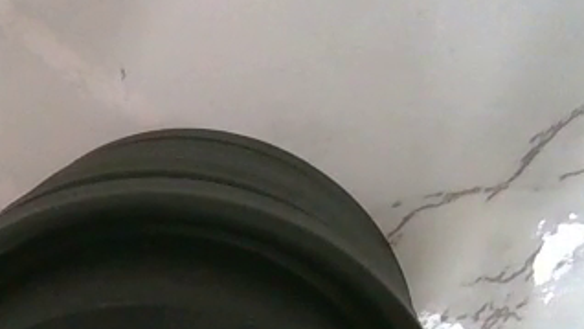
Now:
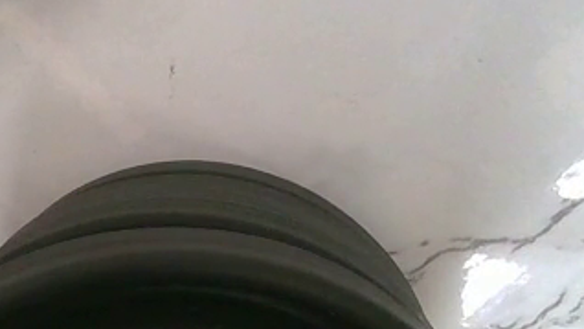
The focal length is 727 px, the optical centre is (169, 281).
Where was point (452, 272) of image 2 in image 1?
[431, 230]
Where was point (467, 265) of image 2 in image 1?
[444, 220]
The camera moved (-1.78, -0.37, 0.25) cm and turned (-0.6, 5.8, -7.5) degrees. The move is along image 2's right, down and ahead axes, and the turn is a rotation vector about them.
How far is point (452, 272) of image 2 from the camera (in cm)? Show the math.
Same point in image 1: (431, 230)
Lens distortion: small
Corrected for the turn = (431, 230) rotated by (0.6, -5.8, 7.5) degrees = (356, 253)
Disparity in x = 356 - 452 = -96 px
Pixels from centre = 356 - 169 = 187 px
Depth = (focal length * move right - pixels from centre * move ahead) / disparity = (727 * (-1.78) - 187 * 0.25) / (-96) = (-1294.06 - 46.75) / (-96) = -1340.81 / (-96) = 14.0 cm
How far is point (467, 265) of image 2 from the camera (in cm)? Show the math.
Same point in image 1: (444, 220)
Lens distortion: small
Corrected for the turn = (444, 220) rotated by (0.6, -5.8, 7.5) degrees = (369, 245)
Disparity in x = 369 - 467 = -98 px
Pixels from centre = 369 - 169 = 200 px
Depth = (focal length * move right - pixels from centre * move ahead) / disparity = (727 * (-1.78) - 200 * 0.25) / (-98) = (-1294.06 - 50) / (-98) = -1344.06 / (-98) = 13.7 cm
